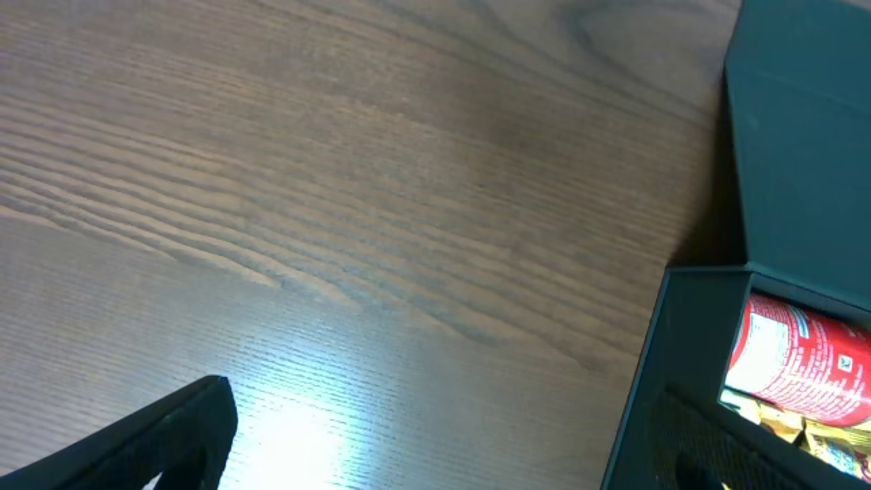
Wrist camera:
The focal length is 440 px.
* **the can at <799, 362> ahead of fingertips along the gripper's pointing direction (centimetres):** 13
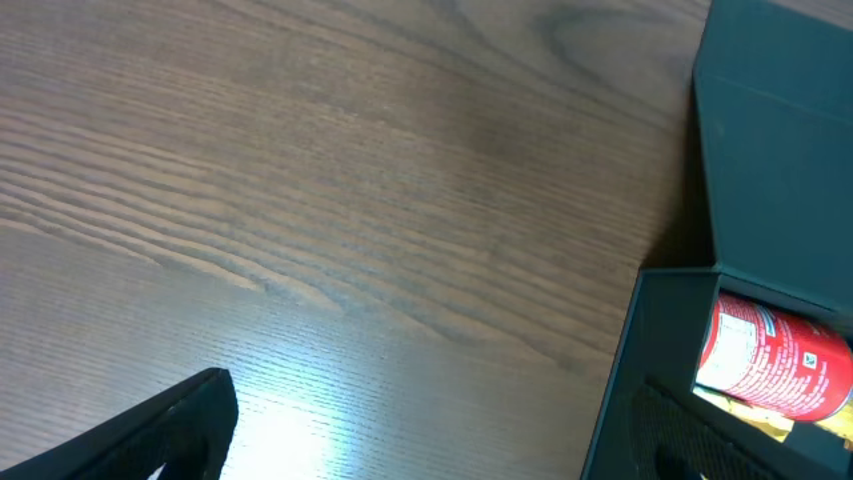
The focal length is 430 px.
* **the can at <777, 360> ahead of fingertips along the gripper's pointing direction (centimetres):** 13
